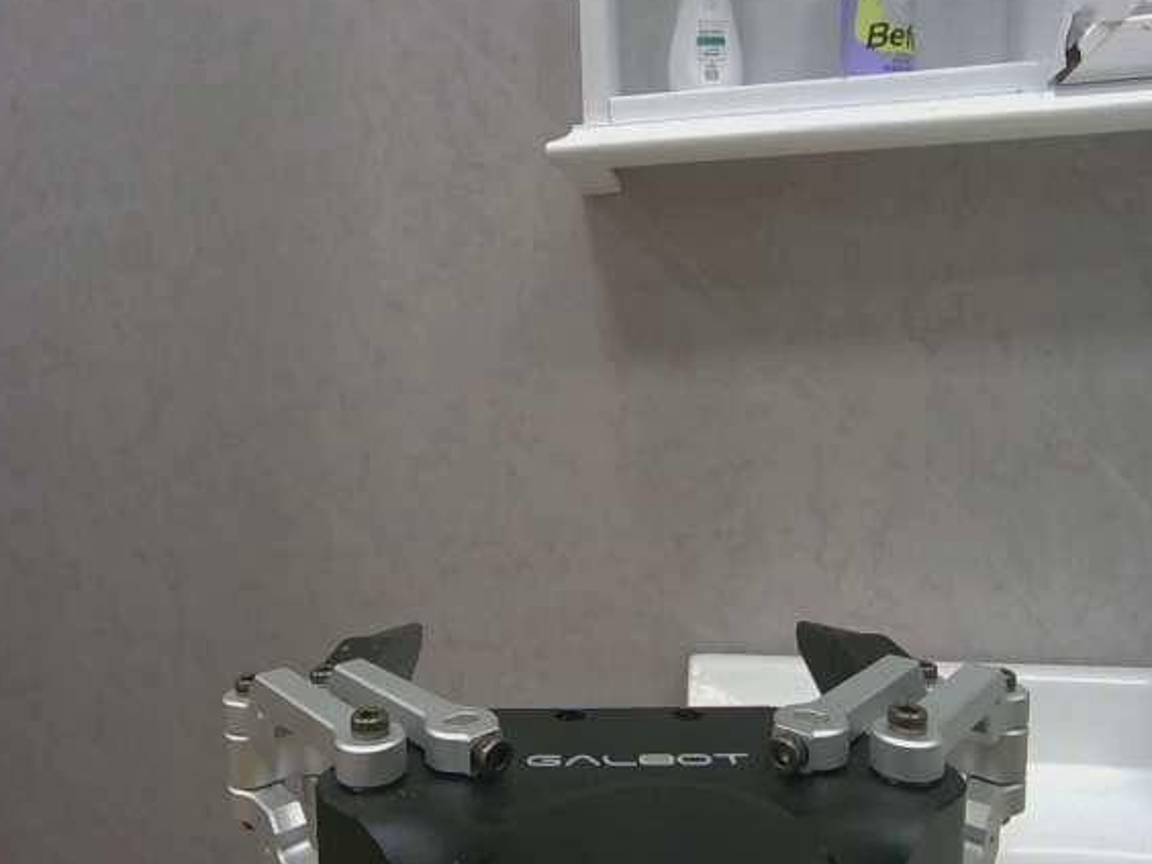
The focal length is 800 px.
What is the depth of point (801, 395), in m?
0.603
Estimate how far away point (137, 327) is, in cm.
70.0
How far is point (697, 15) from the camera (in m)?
0.517
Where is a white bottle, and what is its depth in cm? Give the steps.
Position in the image: (703, 45)
Edge pixels: (677, 21), (734, 21)
Apparent size = 734 - 677 = 57 px
Actual size: about 3.7 cm
Distance from the camera = focal length * actual size / apparent size = 800 * 3.7 / 57 = 51.9 cm
